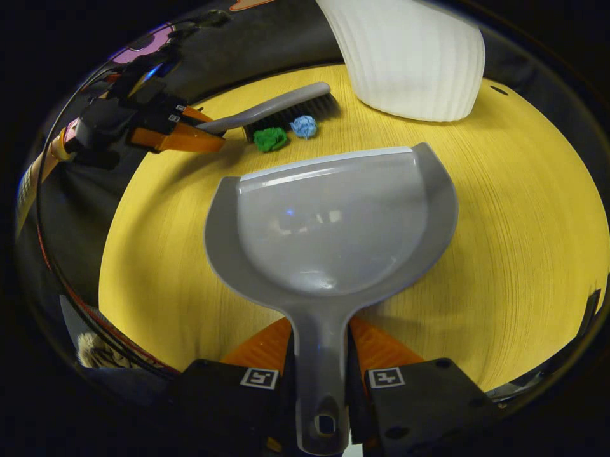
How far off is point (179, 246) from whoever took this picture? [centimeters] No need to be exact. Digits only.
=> 22
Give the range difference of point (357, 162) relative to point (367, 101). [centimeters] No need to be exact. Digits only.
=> -3
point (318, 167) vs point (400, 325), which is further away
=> point (318, 167)
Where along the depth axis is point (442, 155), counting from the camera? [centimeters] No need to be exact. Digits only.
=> 17
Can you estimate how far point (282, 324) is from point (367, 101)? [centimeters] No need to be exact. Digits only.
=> 29
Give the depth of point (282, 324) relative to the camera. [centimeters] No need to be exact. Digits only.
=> 12
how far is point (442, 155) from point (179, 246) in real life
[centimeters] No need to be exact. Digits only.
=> 33
